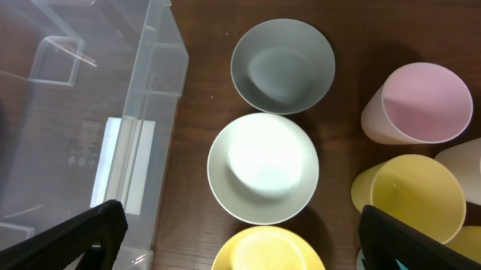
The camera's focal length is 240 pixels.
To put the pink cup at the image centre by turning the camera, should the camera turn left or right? right
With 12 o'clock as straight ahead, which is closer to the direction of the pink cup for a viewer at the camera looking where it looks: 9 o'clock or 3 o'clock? 3 o'clock
